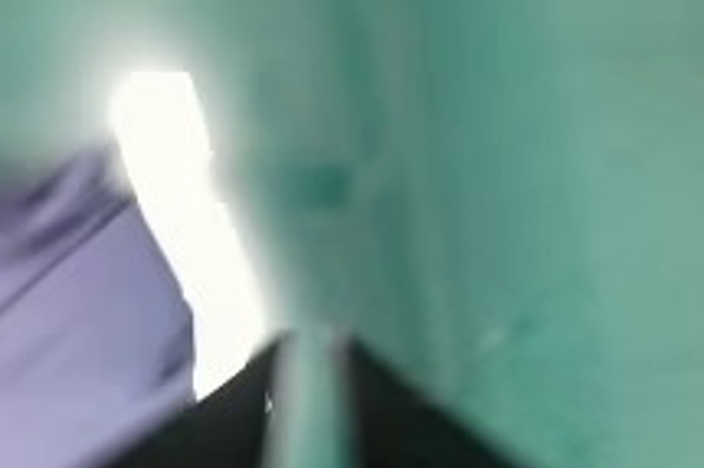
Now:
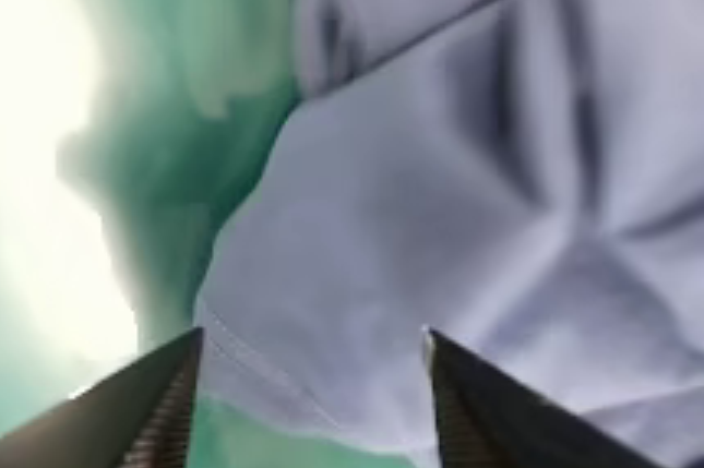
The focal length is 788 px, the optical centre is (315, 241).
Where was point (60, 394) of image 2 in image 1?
[301, 359]
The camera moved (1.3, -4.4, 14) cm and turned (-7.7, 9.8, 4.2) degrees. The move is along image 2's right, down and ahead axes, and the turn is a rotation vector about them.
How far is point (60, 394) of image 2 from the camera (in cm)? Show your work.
Match in image 1: (301, 359)
Lens distortion: small
Corrected for the turn = (301, 359) rotated by (7.7, -9.8, -4.2) degrees = (170, 259)
Disparity in y = 259 - 394 = -135 px
Pixels from centre = 259 - 241 = 18 px
Depth = (focal length · move down - pixels from centre · move ahead) / disparity = (788 · (-4.4) - 18 · 14) / (-135) = (-3467.2 - 252) / (-135) = -3719.2 / (-135) = 27.5 cm
